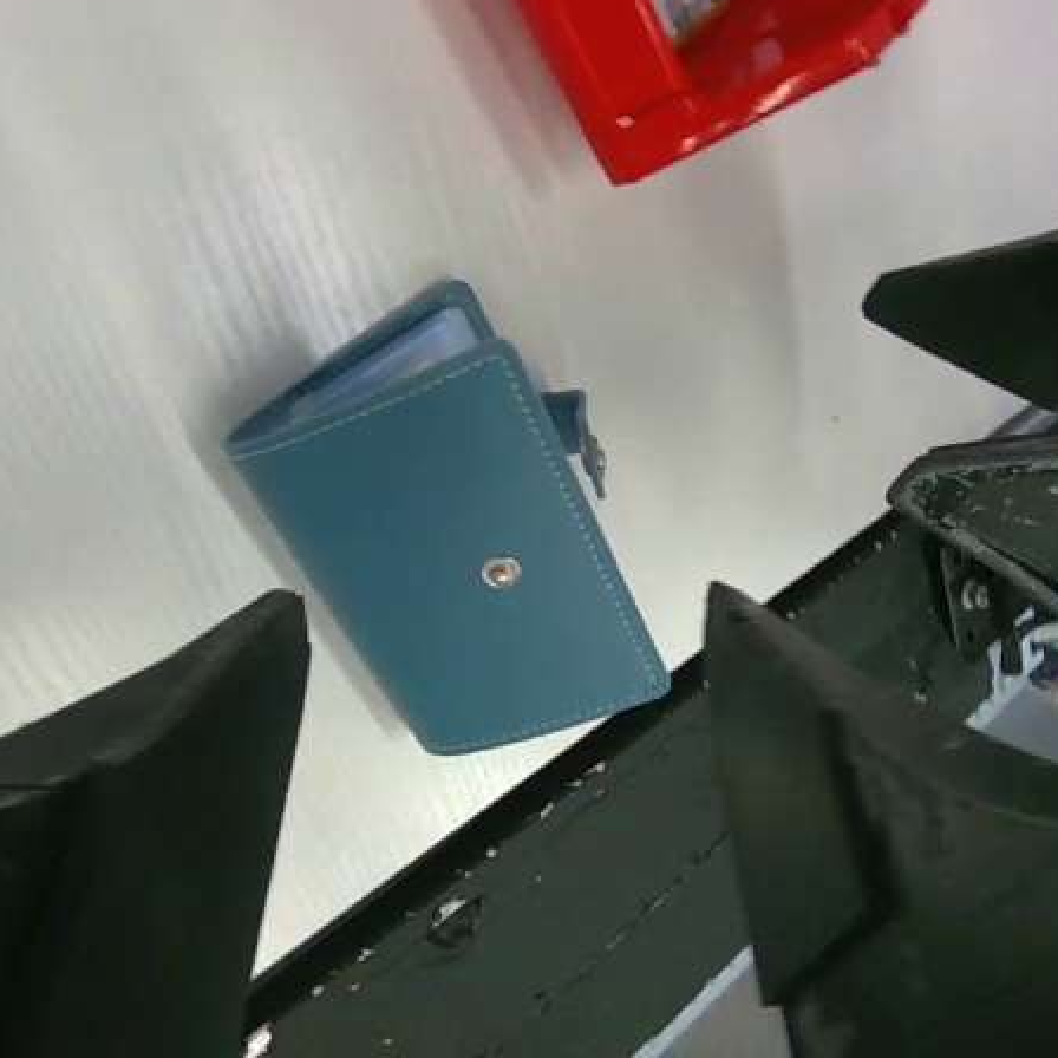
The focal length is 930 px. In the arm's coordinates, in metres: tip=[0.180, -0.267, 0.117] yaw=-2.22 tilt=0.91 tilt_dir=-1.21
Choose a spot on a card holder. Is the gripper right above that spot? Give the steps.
Card holder: at (438, 544)
Where the gripper would land: (310, 536)
Error right in the image ≈ 0.024 m
Error up in the image ≈ -0.002 m
Image right, in the arm's axes = (cos(yaw), sin(yaw)) = (cos(-2.22), sin(-2.22)) = (-0.605, -0.797)
Image up, in the arm's axes = (-sin(yaw), cos(yaw)) = (0.797, -0.605)
Move = error right · image right + error up · image up = 0.024 · (-0.605, -0.797) + (-0.002) · (0.797, -0.605) = (-0.016, -0.018) m
Target = tip + move = (0.180, -0.267) + (-0.016, -0.018) = (0.164, -0.285) m
Length of the move = √((-0.016)² + (-0.018)²) = 0.024 m
Lined up (within 0.02 m)? 0.024 ≥ 0.02, so no
